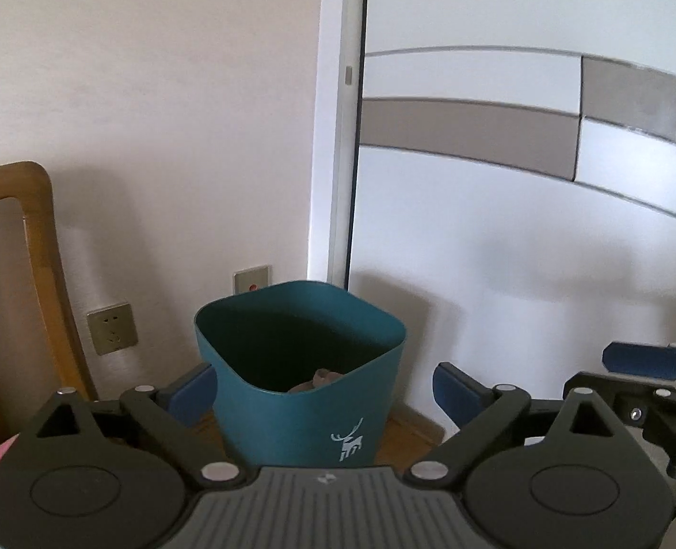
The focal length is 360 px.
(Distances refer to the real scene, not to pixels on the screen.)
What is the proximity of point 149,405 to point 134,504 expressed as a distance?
0.139ft

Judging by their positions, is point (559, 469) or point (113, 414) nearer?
point (559, 469)

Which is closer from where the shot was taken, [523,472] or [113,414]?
[523,472]

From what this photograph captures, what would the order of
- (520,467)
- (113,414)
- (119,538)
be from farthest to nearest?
1. (113,414)
2. (520,467)
3. (119,538)

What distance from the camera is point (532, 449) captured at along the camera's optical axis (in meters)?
0.061

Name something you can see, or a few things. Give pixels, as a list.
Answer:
- white-and-grey panelled door (519,201)
- teal bin (300,421)

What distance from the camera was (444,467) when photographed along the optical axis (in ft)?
0.198

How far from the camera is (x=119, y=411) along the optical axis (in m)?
0.081

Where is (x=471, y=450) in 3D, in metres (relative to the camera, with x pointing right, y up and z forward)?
(0.029, -0.037, 0.066)

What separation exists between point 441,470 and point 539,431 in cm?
4.6

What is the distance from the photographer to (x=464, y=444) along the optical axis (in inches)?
2.70

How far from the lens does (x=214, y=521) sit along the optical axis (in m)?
0.044

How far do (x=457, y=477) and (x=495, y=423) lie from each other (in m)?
0.024

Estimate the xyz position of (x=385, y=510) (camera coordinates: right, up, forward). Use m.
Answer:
(0.008, -0.039, 0.049)

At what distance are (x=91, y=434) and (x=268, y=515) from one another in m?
0.046

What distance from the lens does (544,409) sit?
8.4 centimetres

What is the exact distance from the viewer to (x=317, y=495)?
0.175ft

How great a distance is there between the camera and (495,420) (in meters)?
0.077
